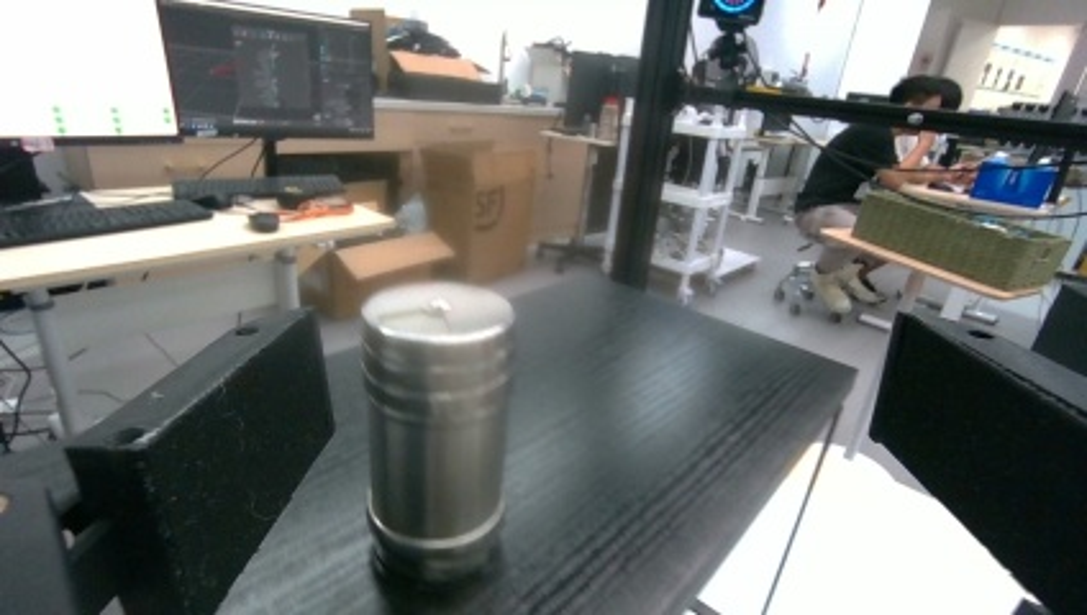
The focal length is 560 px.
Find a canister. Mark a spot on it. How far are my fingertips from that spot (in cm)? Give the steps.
Where the fingertips would meet: at (592, 345), depth: about 11.4 cm
Canister: at (437, 429), depth: about 14.0 cm
Forward = object depth - fingertip depth = 14.0 - 11.4 = 2.6 cm
Right of the fingertips: about -3.7 cm
Down from the fingertips: about 2.3 cm
Distance = sqrt(forward^2 + right^2 + down^2) = sqrt(2.6^2 + (-3.7)^2 + 2.3^2) = 5.1 cm
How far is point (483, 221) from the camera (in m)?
2.628
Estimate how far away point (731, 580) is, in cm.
44.4
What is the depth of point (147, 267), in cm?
102.9
